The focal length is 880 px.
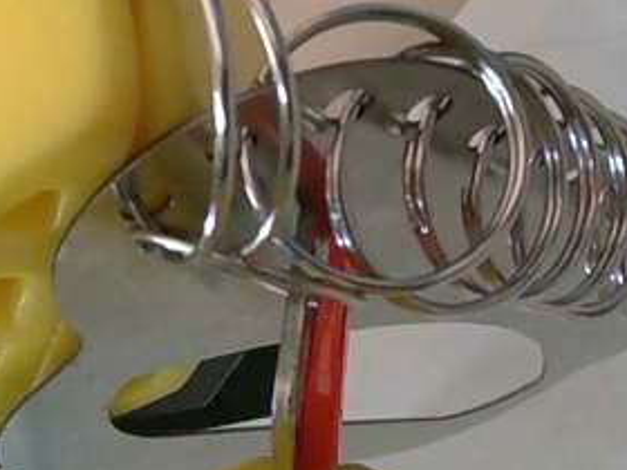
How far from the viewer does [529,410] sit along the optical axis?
46.5 centimetres

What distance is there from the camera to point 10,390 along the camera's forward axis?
8.7 cm

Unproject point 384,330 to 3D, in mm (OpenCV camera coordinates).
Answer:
(46, 62, 583)

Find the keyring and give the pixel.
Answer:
(603,296)

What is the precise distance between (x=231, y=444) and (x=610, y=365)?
35.1cm

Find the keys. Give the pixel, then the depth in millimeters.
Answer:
(314, 397), 81 millimeters

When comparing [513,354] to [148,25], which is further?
[513,354]

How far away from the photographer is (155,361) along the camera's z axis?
9.3cm

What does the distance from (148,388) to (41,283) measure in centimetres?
4.3

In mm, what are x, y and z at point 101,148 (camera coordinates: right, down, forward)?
(-15, -6, 61)

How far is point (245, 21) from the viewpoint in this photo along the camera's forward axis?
0.070 m

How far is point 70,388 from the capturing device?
9.2 cm

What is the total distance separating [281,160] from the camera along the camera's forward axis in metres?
0.071

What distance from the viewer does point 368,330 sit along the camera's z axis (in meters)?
0.593

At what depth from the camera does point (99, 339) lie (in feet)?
0.274

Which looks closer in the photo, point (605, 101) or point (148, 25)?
point (148, 25)

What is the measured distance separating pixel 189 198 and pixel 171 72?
0.40 inches

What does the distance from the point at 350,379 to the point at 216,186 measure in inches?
20.61
